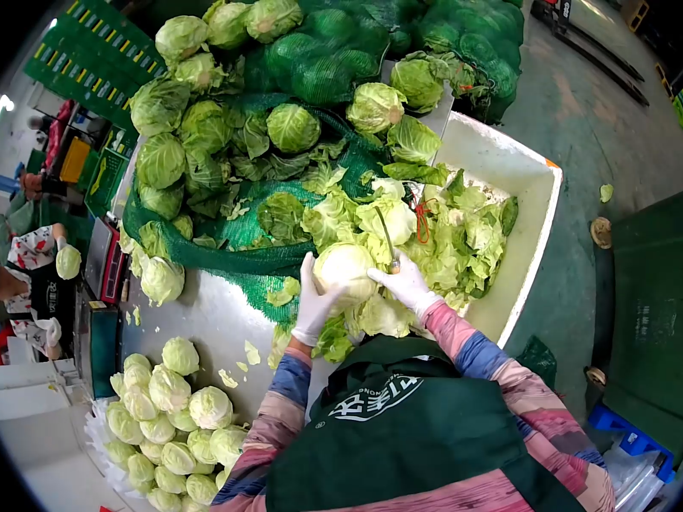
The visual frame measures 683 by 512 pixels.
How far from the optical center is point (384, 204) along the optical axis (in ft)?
1.895

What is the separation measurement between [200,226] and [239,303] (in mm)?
288

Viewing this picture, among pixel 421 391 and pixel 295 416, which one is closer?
pixel 421 391

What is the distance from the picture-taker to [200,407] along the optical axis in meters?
0.519

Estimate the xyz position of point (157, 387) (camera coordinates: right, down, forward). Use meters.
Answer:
(-0.477, 0.332, 0.484)

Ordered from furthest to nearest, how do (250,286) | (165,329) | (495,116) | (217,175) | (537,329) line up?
(537,329) > (495,116) > (165,329) > (250,286) > (217,175)

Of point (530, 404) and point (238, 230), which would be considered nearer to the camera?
point (530, 404)

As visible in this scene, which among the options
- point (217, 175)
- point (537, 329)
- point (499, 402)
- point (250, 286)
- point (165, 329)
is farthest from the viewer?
point (537, 329)

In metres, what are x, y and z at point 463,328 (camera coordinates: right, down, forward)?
(0.193, 0.116, 0.373)

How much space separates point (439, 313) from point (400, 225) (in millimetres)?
227

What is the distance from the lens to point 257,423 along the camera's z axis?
12.95 inches

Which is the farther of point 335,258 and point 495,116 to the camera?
point 495,116

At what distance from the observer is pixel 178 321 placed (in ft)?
2.321

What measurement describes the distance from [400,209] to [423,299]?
0.220 meters

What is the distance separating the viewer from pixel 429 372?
14.77 inches

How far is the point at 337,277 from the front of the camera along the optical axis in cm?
46.9

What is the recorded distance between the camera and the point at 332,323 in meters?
0.584

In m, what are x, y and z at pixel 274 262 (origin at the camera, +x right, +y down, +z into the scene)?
(-0.142, 0.013, 0.548)

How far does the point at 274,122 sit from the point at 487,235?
73.0 centimetres

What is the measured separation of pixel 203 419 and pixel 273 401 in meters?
0.359

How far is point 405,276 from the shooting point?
45.8 centimetres

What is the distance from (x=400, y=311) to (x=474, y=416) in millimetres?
388

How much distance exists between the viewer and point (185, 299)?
710 millimetres
